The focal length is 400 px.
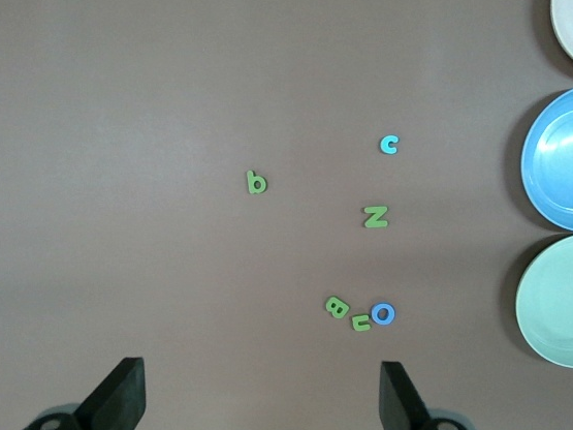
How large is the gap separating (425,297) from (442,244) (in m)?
0.081

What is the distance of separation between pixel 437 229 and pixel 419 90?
196 mm

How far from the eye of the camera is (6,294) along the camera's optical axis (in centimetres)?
60.1

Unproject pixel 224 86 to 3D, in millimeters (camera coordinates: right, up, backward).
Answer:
(-86, 178, -560)

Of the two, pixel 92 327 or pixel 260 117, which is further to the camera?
pixel 92 327

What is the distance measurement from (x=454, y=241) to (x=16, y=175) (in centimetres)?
64.4

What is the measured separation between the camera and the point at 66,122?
571mm

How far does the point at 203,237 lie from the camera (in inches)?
22.99

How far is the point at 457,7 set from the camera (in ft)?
1.772

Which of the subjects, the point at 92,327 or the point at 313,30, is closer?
the point at 313,30

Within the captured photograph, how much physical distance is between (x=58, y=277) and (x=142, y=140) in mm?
245

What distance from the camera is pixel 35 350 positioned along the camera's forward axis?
2.000 feet

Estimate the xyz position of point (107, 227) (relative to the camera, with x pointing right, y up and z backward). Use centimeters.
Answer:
(-26.2, -1.9, -58.6)

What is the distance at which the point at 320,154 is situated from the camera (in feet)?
1.858

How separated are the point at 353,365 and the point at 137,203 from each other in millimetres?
401

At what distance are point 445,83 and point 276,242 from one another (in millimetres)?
322

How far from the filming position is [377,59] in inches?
21.66

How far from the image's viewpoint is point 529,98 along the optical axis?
55.0 cm

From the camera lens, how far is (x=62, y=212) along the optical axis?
23.04 inches

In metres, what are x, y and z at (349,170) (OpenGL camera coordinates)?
(0.089, 0.063, -0.568)
